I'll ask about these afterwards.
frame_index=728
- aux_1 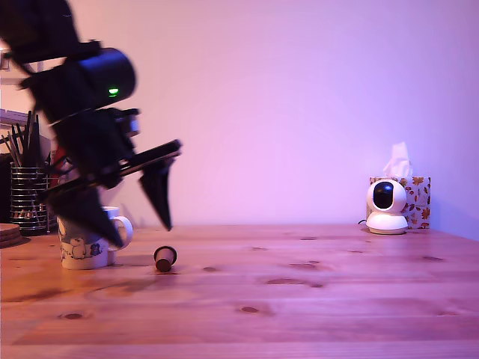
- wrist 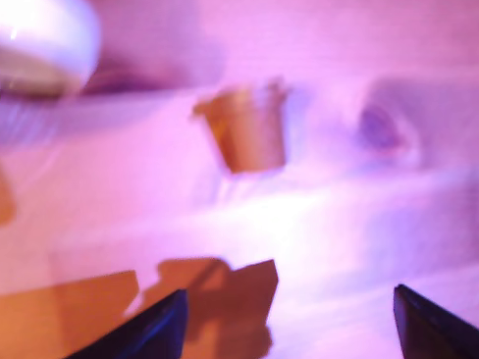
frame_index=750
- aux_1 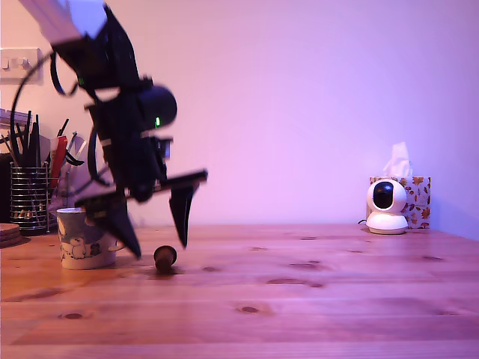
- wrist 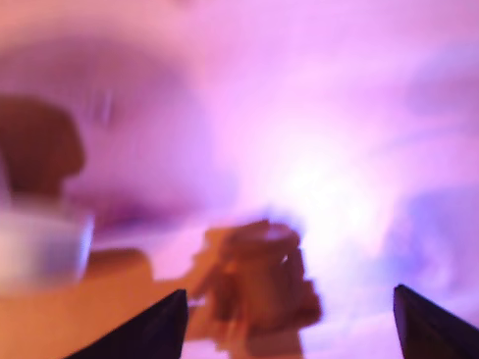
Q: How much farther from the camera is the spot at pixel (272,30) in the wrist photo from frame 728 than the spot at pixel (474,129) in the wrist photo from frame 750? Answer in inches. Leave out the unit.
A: 1.1
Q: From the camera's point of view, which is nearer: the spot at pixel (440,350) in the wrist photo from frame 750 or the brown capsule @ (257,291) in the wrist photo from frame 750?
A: spot at pixel (440,350) in the wrist photo from frame 750
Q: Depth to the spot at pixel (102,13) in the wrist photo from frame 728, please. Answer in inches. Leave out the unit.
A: 6.9
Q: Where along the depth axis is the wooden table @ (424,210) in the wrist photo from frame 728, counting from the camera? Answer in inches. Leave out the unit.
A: 7.9
